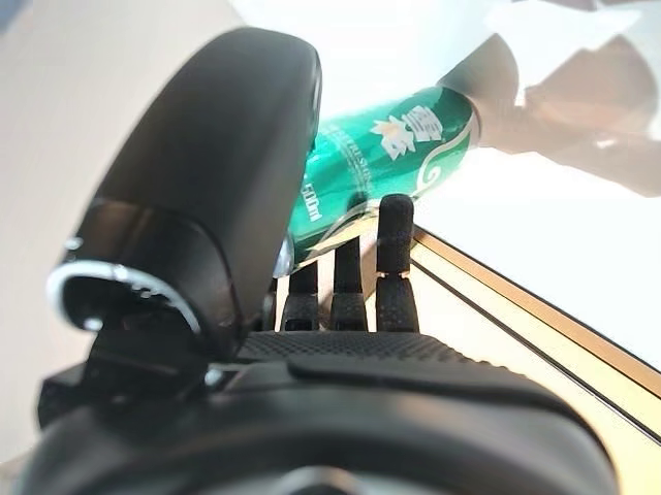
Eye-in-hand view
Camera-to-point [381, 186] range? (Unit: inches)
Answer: 5.5 inches
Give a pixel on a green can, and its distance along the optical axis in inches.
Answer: [383, 165], 5.4 inches
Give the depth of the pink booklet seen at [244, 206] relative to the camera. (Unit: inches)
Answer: I can't spot any pink booklet.
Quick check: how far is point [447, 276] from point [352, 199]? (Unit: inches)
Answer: 19.8 inches
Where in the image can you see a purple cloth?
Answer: I can't tell, because I don't see any purple cloth.
